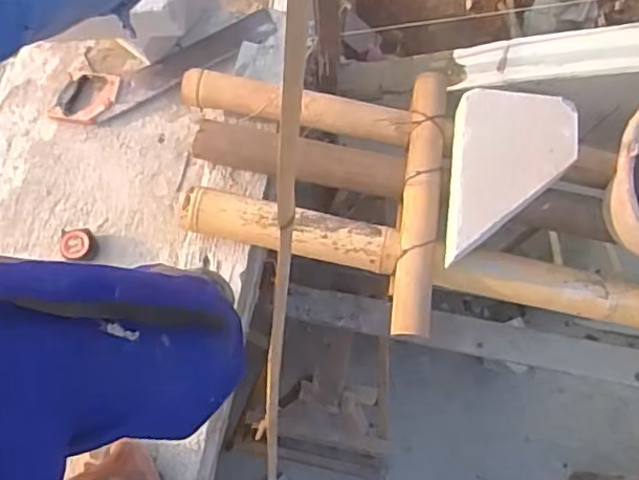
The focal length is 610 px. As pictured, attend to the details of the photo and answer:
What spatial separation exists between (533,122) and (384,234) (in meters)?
0.325

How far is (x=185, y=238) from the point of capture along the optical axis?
1211 mm

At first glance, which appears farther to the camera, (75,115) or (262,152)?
(75,115)

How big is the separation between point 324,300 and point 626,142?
0.996 meters

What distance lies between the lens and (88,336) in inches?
19.95

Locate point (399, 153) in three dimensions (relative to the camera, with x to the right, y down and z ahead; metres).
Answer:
(0.161, -0.174, 1.236)

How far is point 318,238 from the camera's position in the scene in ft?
3.671

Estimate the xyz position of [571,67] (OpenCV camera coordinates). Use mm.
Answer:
(478, -327, 1167)

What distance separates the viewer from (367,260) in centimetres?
112.1

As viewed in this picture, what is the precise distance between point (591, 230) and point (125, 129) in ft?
3.140

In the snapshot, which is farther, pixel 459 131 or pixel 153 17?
pixel 153 17

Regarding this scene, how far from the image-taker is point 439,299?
2906mm

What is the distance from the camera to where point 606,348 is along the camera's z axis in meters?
1.709

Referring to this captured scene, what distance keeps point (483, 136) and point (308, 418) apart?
4.213 ft

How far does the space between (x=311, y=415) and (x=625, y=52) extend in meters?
1.429

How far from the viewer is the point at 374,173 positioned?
1.148 meters

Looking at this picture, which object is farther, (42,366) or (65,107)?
(65,107)

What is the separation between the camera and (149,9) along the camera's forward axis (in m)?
1.168

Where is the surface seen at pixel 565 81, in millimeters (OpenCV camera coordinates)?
(469, -303, 1174)

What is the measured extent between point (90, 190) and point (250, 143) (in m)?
0.375

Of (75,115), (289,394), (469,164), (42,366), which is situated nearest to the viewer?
(42,366)

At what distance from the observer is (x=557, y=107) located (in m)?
1.082

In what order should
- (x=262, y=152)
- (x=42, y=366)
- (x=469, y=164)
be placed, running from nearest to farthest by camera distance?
(x=42, y=366), (x=469, y=164), (x=262, y=152)
